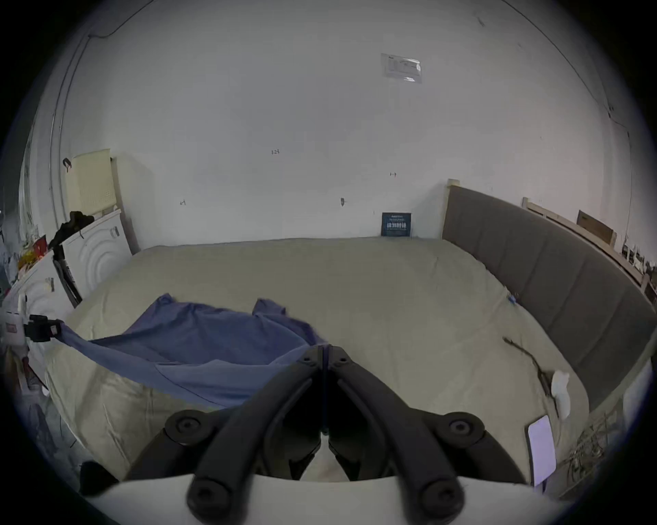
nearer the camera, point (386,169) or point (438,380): point (438,380)
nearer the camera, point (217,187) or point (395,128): point (395,128)
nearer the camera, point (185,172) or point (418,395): point (418,395)
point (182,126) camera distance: 72.9 cm
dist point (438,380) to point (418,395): 5.6 cm
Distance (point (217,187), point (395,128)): 101.3 cm
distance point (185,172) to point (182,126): 28.7 cm
